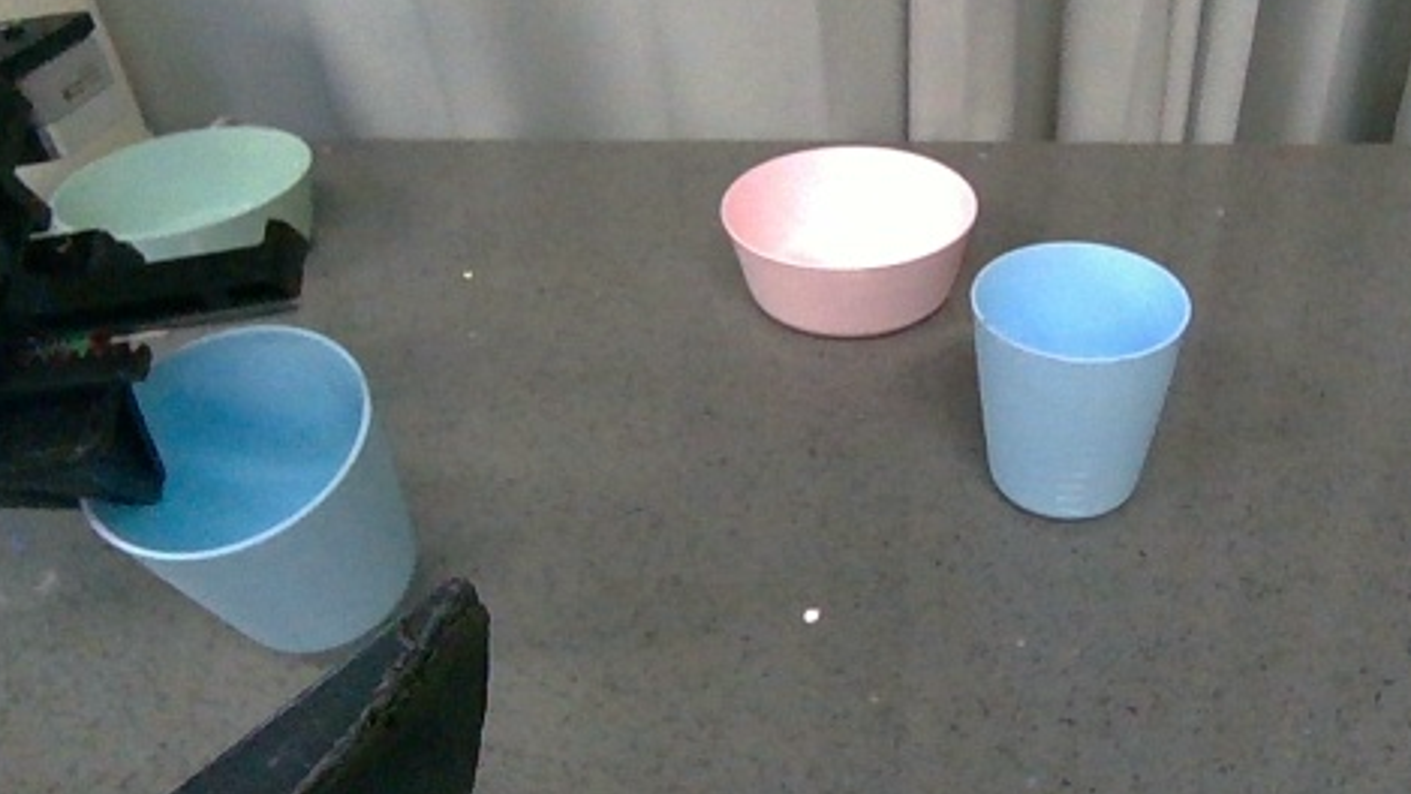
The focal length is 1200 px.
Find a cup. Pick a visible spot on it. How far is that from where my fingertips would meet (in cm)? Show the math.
Where the fingertips would meet: pixel (973, 608), depth ≈ 10.0 cm
Cup: pixel (1081, 323), depth ≈ 46.2 cm
Ahead = object depth − fingertip depth = 46.2 − 10.0 = 36.2 cm
Right of the fingertips ≈ 7.0 cm
Down from the fingertips ≈ -2.9 cm
Straight-line distance = √(ahead² + right² + down²) = √(36.2² + 7.0² + (-2.9)²) = 37.0 cm
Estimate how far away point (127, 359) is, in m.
0.294
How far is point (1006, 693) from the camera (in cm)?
37.8
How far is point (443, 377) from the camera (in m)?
0.527
